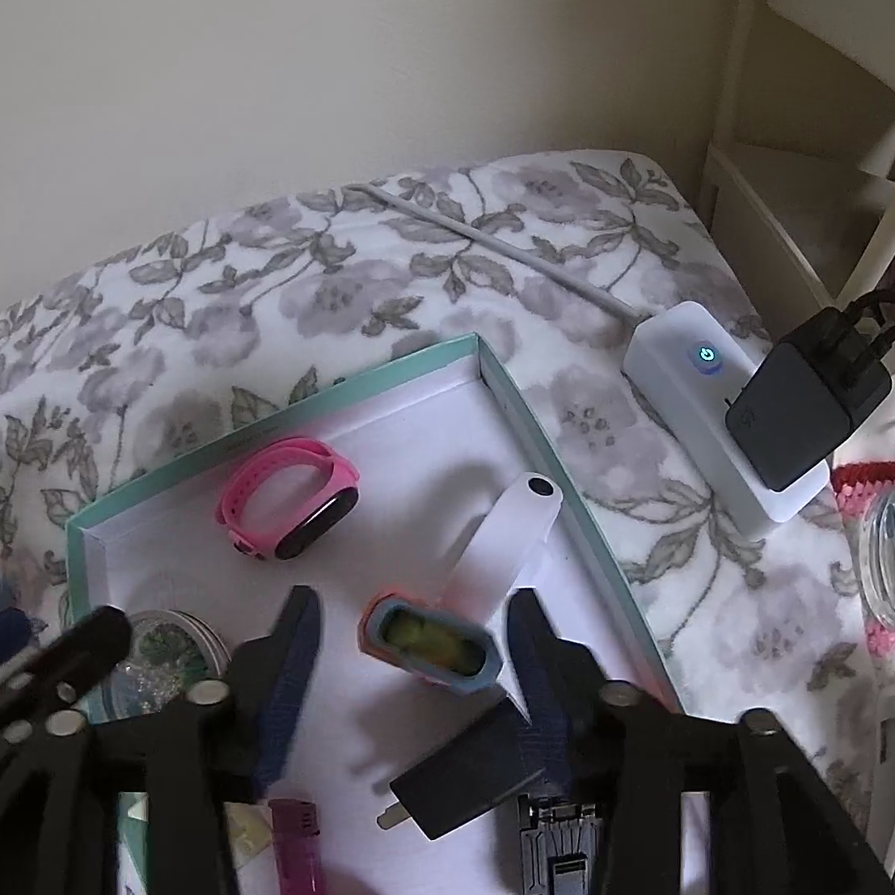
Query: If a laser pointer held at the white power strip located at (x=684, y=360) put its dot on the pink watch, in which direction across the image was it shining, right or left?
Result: left
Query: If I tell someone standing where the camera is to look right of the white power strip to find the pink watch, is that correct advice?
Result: no
